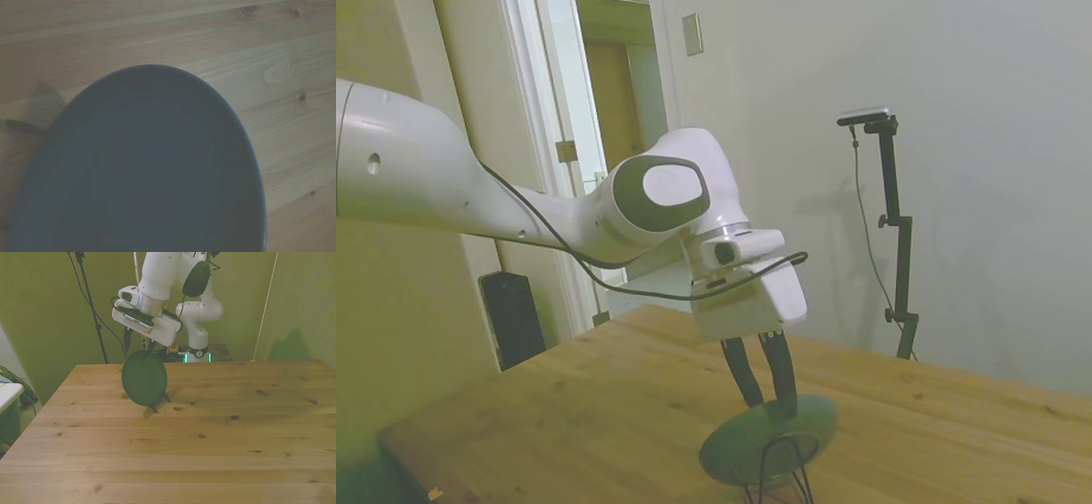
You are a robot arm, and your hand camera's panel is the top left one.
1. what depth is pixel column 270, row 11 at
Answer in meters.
Depth: 0.37 meters.
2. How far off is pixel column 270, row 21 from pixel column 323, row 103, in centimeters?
Best guess: 12 centimeters.
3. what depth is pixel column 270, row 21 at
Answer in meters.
It's 0.37 meters away.
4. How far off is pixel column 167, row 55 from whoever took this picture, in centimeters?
Depth: 32 centimeters.
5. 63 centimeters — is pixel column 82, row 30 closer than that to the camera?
yes
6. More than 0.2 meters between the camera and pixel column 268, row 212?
yes
